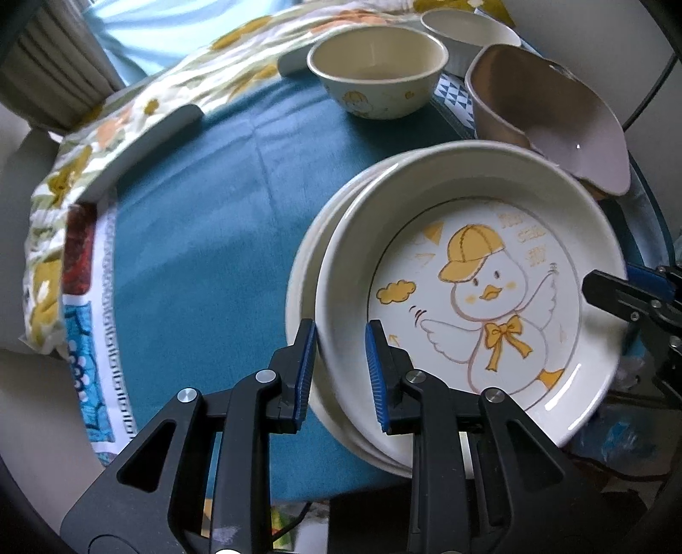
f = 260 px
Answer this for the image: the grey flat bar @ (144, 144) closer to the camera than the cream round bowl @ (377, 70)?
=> no
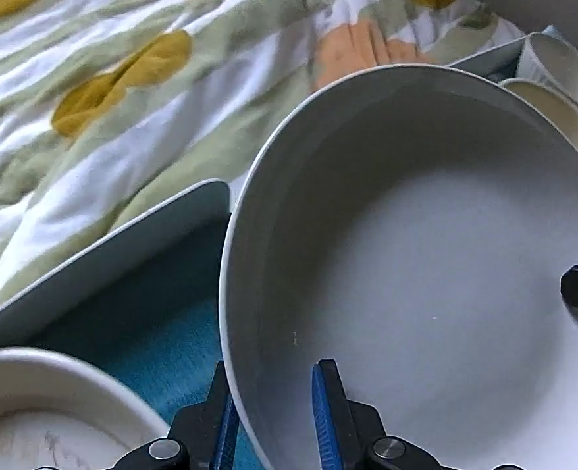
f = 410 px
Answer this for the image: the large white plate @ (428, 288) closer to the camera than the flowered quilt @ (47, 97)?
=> yes
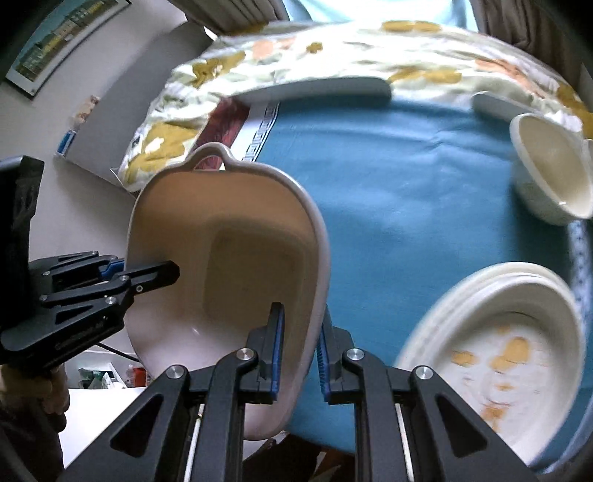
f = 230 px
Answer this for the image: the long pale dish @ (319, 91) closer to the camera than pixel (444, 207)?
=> no
